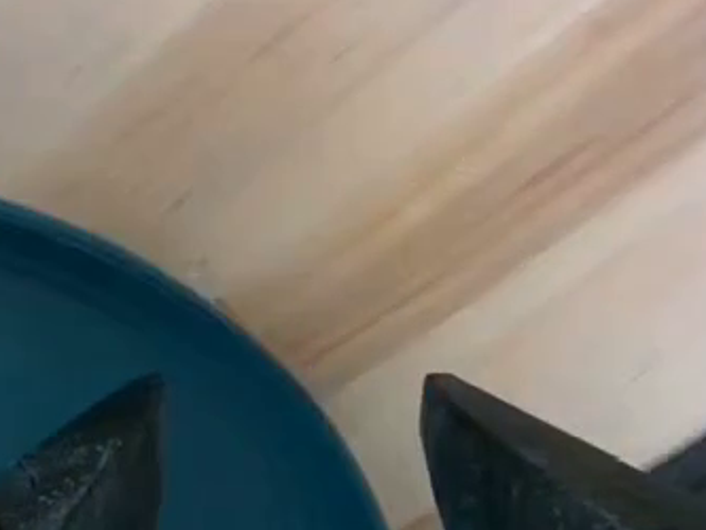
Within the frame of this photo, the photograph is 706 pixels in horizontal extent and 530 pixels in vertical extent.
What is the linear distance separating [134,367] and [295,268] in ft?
0.125

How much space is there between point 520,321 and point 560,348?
1.2 centimetres

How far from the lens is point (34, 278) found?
12.3cm

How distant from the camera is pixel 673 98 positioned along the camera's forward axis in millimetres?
138

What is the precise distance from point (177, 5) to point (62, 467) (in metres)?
0.081

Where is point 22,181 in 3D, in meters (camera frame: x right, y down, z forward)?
(-0.062, -0.016, 0.121)

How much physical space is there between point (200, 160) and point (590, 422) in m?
0.104

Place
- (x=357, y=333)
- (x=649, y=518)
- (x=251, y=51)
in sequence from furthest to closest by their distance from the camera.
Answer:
(x=357, y=333) > (x=251, y=51) > (x=649, y=518)

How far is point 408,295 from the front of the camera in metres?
0.144

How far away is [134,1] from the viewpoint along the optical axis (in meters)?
0.114

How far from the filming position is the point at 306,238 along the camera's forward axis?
5.33 inches

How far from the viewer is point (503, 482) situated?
0.083 m

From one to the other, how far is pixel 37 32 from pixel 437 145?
75 millimetres

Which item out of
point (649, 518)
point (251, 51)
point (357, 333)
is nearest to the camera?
point (649, 518)

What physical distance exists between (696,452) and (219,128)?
12.9 cm

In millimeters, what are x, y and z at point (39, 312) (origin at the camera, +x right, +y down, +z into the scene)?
(-61, 9, 126)

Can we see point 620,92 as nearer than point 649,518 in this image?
No

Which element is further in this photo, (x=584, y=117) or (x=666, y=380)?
(x=666, y=380)

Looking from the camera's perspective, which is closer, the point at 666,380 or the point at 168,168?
the point at 168,168

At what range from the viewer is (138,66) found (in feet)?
0.387

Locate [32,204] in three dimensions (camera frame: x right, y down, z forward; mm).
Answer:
(-61, -12, 123)

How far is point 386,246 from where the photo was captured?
13.9 cm

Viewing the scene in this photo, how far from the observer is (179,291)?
0.410 ft
